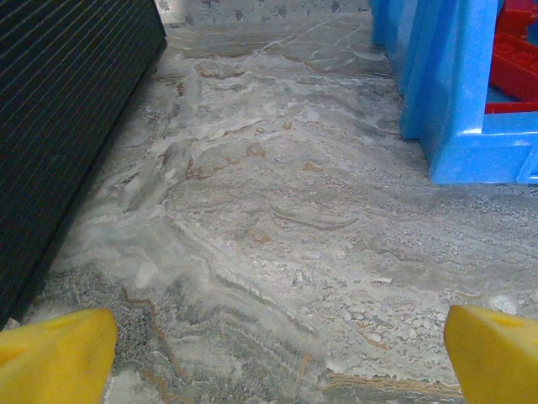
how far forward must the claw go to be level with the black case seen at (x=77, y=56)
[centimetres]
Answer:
14 centimetres.
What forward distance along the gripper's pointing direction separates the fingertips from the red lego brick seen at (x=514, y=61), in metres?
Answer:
0.18 metres.
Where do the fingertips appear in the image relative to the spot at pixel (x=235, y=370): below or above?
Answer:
Above.
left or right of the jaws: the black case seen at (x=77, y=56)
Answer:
Left.
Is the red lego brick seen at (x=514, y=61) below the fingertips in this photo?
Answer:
No.
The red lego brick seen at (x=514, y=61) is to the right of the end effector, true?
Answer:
Yes.
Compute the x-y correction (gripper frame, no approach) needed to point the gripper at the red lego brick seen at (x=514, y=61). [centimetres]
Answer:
Right 17 centimetres, up 6 centimetres.
